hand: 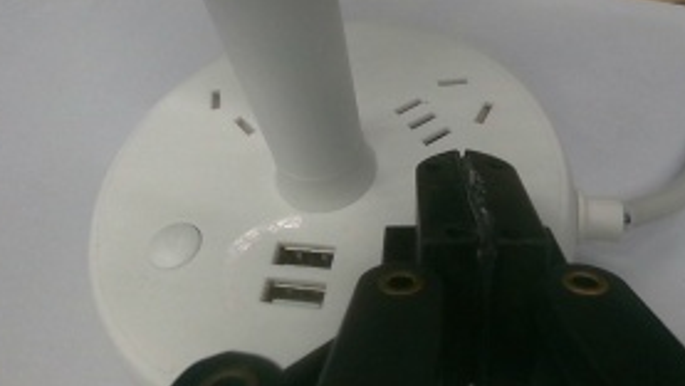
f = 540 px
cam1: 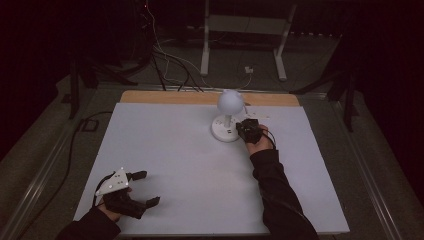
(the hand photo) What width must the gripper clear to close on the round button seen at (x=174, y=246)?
1.2 centimeters
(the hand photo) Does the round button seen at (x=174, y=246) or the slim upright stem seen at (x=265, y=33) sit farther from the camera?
the round button
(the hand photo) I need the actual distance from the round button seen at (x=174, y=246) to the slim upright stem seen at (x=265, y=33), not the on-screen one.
6.0 centimeters
